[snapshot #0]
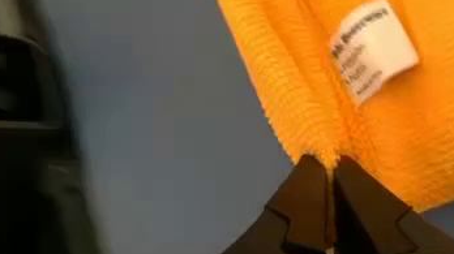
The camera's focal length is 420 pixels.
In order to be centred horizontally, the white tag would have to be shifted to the left.
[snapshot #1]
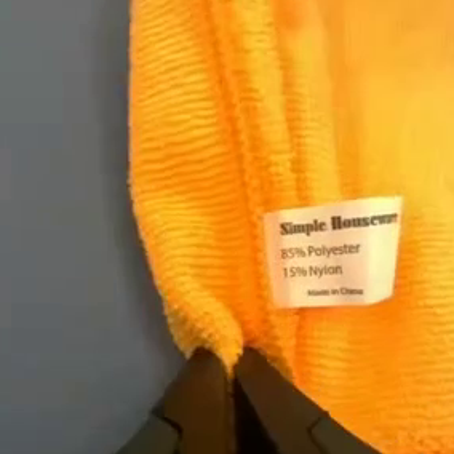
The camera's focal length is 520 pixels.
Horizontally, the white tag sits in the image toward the right.
